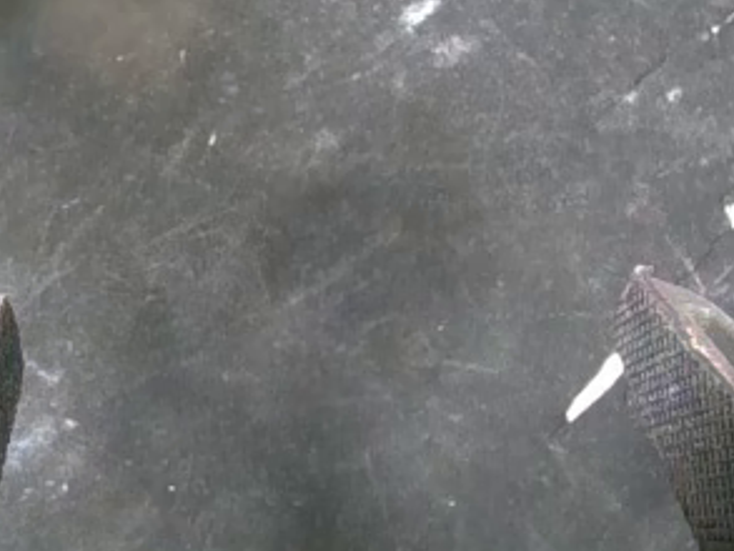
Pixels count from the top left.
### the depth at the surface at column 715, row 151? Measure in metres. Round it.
It's roughly 0.26 metres from the lens.

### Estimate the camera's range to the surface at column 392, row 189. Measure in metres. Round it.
It's about 0.24 metres away.

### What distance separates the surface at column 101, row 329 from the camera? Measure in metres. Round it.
Approximately 0.22 metres.

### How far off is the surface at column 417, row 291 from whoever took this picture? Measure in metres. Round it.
Roughly 0.24 metres from the viewpoint.

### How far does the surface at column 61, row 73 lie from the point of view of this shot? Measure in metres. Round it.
Its depth is about 0.24 metres.

